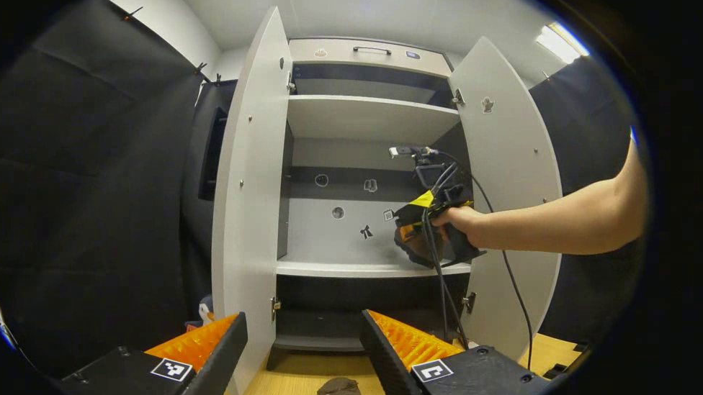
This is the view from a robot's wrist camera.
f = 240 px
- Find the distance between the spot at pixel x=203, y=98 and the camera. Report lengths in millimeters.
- Maybe 910 millimeters.
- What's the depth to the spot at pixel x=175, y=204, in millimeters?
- About 707 millimeters from the camera.
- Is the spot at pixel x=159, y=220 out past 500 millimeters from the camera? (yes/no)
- Yes.
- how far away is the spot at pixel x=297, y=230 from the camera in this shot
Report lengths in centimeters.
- Close to 70.7 centimeters.
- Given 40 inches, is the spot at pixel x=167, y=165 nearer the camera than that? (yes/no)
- Yes.
